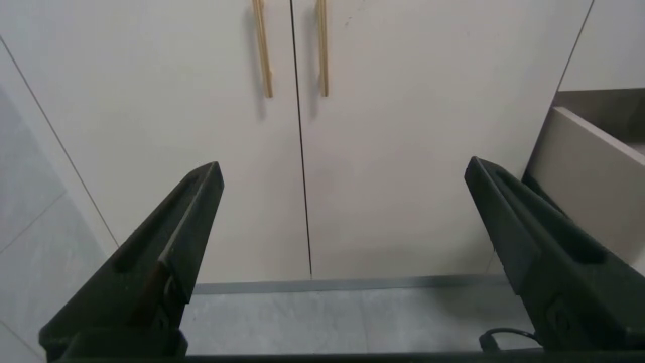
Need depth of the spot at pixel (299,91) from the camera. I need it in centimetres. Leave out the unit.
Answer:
50.3
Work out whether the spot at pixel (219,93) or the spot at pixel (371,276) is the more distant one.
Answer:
spot at pixel (371,276)
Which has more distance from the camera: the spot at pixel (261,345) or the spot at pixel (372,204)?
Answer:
spot at pixel (261,345)
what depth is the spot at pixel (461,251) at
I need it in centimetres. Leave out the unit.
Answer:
72.8
